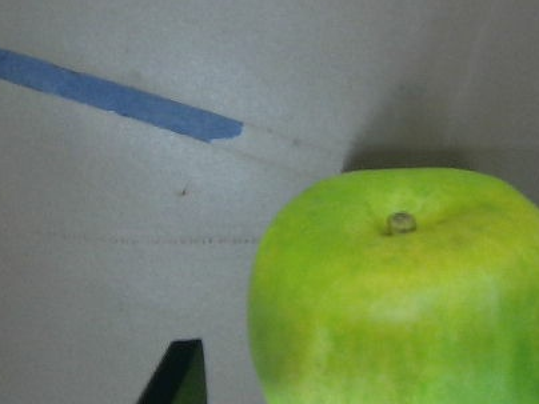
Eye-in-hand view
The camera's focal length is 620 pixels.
Prompt: Operator question: how far should I jog the arm left/right and up/down to center on the apple near column 411, row 316? [mm] No need to be exact.
Response: right by 2 millimeters and up by 24 millimeters

